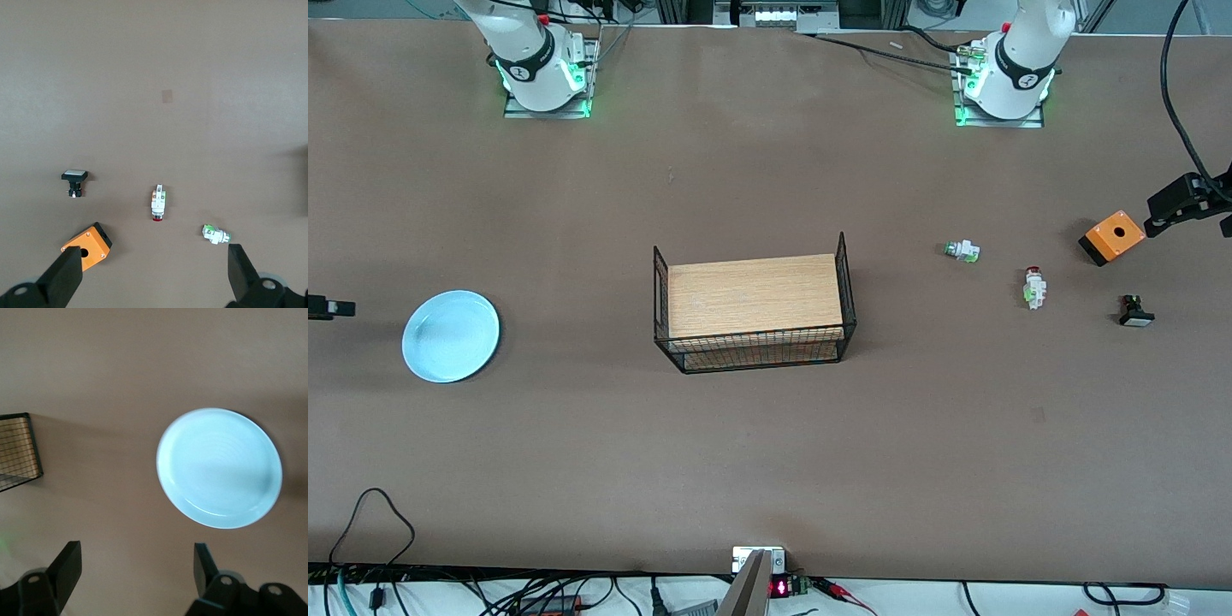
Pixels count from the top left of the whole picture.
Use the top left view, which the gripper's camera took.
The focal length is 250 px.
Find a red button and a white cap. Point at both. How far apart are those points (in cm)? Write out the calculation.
Red button: pixel (158, 203), depth ≈ 56.4 cm
White cap: pixel (74, 180), depth ≈ 55.9 cm
Difference across the image ≈ 19.6 cm
Depth difference = 56.4 - 55.9 = 0.5 cm
Total distance = √(difference across the image² + depth difference²) = √(19.6² + 0.5²) = 19.6 cm
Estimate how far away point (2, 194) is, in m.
0.594
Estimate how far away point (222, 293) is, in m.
0.627
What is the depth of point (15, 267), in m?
0.613
